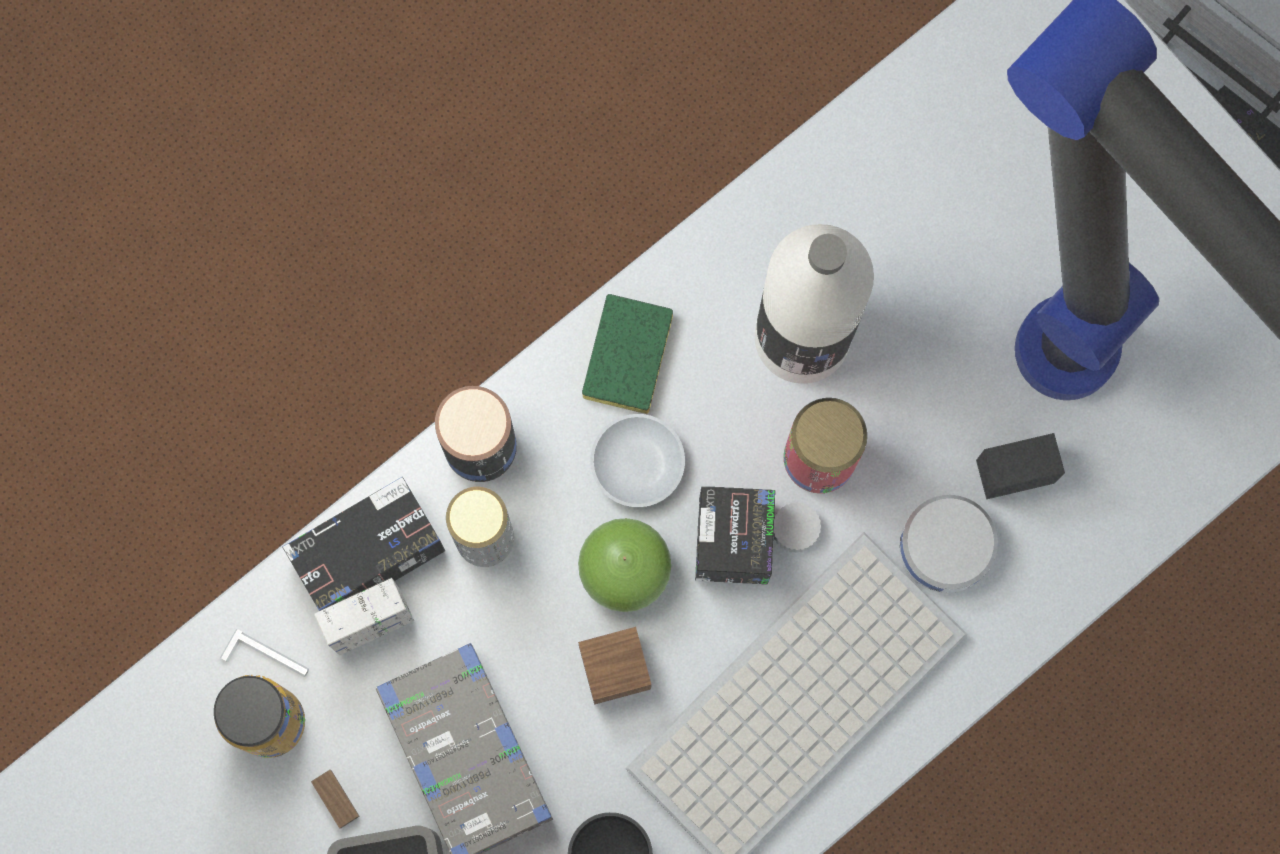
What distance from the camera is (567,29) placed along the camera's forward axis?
11.045ft

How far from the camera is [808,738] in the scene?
228.8cm

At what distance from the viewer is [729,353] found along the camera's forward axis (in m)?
2.369

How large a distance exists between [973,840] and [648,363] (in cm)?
108.5

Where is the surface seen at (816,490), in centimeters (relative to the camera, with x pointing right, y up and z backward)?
(15.9, -5.7, -232.7)

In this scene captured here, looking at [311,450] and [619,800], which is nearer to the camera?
[619,800]

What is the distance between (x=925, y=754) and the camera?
230.3 cm

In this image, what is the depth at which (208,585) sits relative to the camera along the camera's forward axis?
3231mm

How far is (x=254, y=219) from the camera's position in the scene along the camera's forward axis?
3.318m

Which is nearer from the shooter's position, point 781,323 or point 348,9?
point 781,323

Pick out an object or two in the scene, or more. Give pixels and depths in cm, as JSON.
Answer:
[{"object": "bottle", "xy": [812, 302], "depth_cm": 211.3}, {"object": "sponge", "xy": [627, 353], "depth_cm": 234.4}]

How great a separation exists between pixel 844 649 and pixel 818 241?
42.0 cm

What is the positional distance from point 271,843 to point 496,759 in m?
0.221

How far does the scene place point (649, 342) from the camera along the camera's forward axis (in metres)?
2.346

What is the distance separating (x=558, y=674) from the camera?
2.315m

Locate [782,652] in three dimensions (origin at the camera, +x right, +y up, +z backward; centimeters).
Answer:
(12.7, -20.1, -230.2)

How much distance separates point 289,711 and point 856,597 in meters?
0.512

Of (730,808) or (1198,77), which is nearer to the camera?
(730,808)
